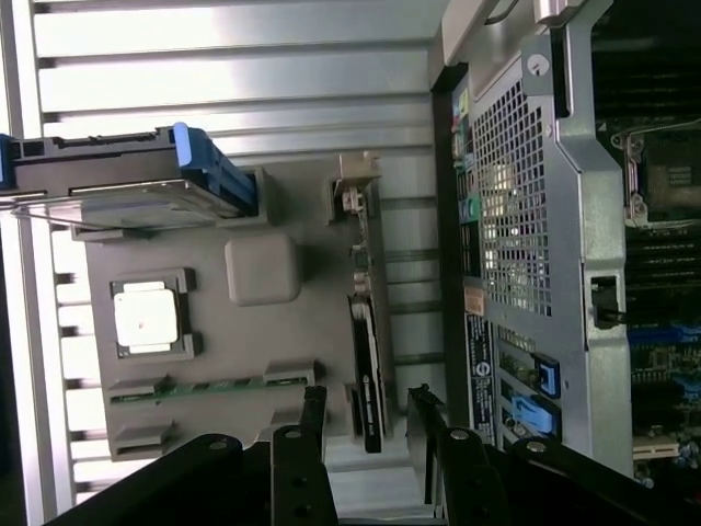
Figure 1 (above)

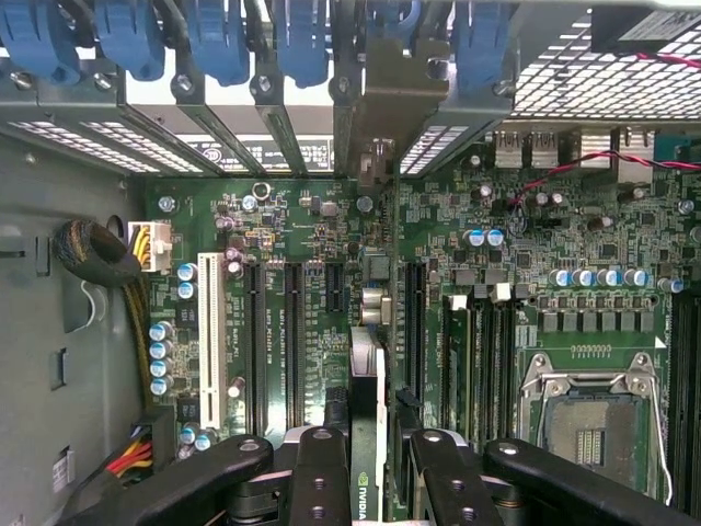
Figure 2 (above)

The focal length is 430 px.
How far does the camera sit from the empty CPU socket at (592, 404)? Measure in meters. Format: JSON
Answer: {"result_m": 0.227}
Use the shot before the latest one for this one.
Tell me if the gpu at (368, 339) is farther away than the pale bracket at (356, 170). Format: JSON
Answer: {"result": true}
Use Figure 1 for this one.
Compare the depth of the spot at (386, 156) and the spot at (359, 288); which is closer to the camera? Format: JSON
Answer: {"result": "spot at (359, 288)"}
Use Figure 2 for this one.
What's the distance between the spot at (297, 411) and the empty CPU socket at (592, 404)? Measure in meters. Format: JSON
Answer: {"result_m": 0.156}
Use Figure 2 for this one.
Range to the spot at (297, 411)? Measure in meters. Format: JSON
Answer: {"result_m": 0.223}
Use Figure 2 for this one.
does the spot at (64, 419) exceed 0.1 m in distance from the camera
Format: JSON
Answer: {"result": true}
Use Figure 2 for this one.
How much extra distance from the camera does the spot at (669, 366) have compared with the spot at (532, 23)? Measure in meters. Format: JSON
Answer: {"result_m": 0.126}
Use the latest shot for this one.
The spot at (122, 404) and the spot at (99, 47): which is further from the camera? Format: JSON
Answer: {"result": "spot at (122, 404)"}
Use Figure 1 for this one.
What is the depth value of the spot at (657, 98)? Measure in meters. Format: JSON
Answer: {"result_m": 0.309}
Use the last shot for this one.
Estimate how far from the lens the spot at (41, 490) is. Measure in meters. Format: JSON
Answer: {"result_m": 0.153}
